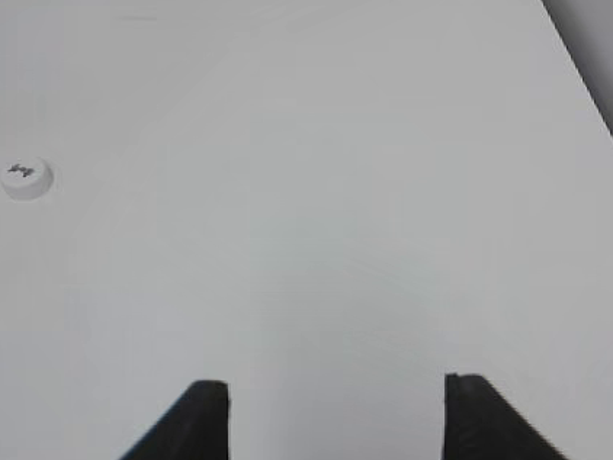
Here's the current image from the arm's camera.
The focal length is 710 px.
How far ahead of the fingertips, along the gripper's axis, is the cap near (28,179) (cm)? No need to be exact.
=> 34
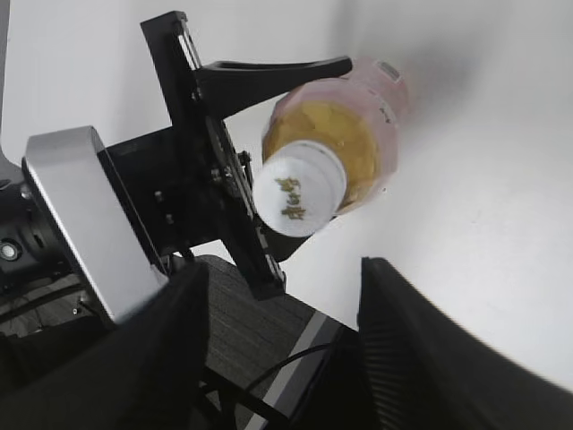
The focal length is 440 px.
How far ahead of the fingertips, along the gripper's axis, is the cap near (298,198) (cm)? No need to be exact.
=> 5
